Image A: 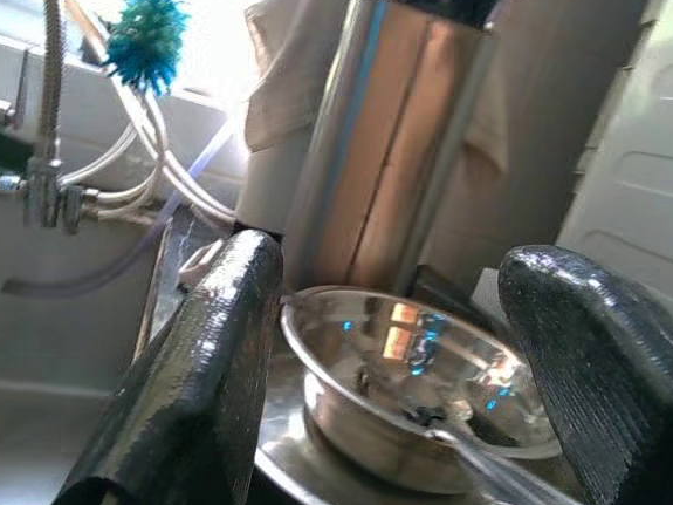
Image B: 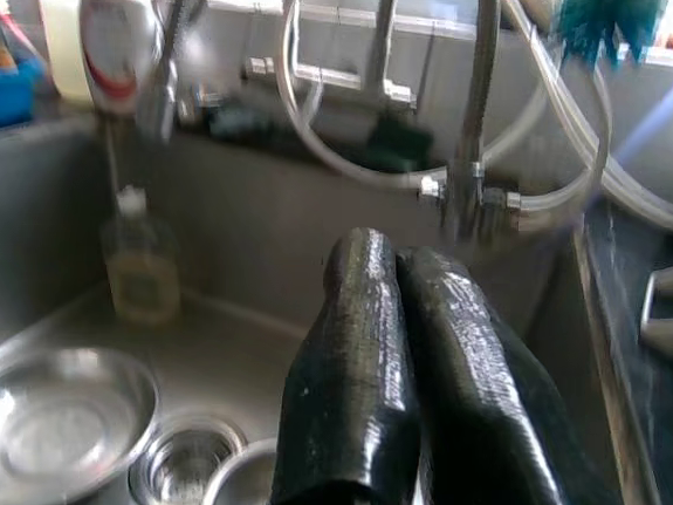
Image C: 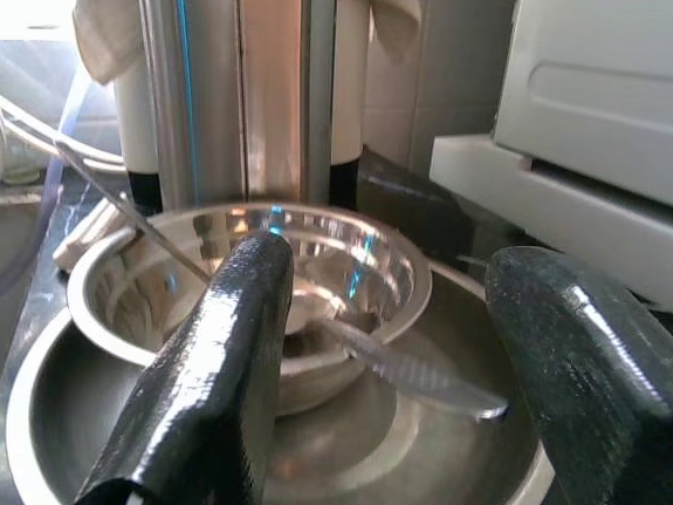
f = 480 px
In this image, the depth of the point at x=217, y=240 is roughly 24.6 centimetres.
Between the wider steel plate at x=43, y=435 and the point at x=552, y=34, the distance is 43.4 centimetres.
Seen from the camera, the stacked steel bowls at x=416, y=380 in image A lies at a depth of 27.9 centimetres.
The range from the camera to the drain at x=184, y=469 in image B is 44.7 centimetres.
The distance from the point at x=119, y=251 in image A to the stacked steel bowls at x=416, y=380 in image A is 36.5 centimetres.
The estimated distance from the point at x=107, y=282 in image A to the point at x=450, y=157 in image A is 38.5 centimetres.
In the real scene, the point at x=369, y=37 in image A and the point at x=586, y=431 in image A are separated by 30.7 centimetres, point to point.
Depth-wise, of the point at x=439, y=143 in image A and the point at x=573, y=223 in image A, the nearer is the point at x=439, y=143 in image A.
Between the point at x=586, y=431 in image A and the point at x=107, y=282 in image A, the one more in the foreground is the point at x=586, y=431 in image A.
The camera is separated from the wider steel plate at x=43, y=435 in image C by 14.1 centimetres.
